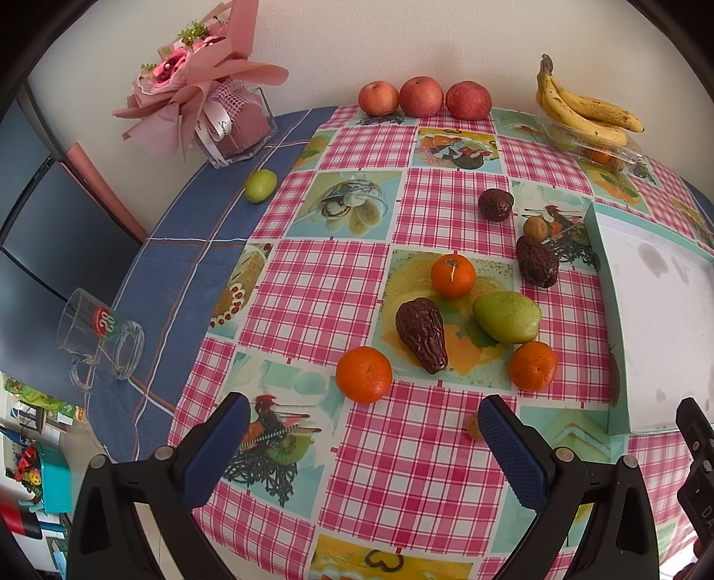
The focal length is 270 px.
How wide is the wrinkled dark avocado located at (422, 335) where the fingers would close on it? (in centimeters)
approximately 2.9 centimeters
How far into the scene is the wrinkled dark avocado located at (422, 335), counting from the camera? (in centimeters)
approximately 18.3 centimeters
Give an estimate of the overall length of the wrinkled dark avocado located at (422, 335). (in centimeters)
approximately 5.3 centimeters
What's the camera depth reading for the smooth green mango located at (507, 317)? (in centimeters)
approximately 16.8 centimeters
